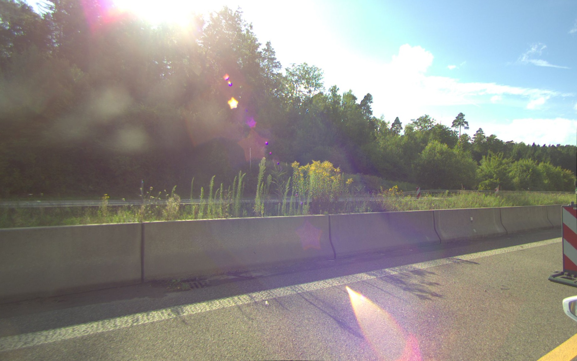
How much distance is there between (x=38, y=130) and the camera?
2055 cm

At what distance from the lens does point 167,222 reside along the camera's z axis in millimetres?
4623

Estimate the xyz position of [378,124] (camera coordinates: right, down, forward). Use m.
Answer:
(19.10, -12.01, 64.31)

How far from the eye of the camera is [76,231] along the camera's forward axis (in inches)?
157

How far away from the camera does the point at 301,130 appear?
186 feet

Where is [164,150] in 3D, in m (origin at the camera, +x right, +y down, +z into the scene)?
(-11.22, -2.72, 26.34)

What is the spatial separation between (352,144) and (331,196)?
54328 millimetres

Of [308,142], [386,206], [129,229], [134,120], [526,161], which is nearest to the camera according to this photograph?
[129,229]

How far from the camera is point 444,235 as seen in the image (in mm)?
7978

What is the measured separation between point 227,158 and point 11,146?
15517 mm

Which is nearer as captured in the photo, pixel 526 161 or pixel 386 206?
pixel 386 206

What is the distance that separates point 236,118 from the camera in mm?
49306

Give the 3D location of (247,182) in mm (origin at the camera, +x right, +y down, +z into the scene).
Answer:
(-4136, -13, 28364)

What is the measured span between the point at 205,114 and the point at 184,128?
15.0ft

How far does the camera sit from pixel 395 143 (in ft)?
220

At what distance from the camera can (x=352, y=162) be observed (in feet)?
200

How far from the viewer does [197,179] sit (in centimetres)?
2633

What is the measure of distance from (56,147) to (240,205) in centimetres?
2183

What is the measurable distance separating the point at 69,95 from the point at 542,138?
26154 mm

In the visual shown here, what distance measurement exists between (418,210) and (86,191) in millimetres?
22760

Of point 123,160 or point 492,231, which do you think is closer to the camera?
point 492,231

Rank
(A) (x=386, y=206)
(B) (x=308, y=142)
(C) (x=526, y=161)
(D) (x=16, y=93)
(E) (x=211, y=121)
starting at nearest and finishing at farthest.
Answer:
(A) (x=386, y=206) < (D) (x=16, y=93) < (E) (x=211, y=121) < (B) (x=308, y=142) < (C) (x=526, y=161)
